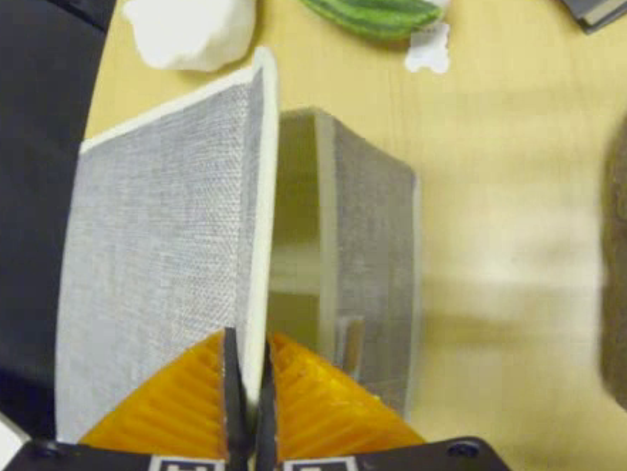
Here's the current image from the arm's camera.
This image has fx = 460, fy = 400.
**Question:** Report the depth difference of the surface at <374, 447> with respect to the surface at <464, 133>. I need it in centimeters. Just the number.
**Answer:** -24.5

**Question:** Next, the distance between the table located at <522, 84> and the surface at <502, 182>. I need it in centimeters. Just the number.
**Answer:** 9.0

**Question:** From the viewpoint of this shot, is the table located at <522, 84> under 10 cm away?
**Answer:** No

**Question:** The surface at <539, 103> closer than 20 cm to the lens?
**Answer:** No

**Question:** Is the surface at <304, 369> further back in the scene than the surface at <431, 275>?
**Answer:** No

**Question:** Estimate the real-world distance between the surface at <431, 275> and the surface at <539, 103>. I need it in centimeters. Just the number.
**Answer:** 16.9

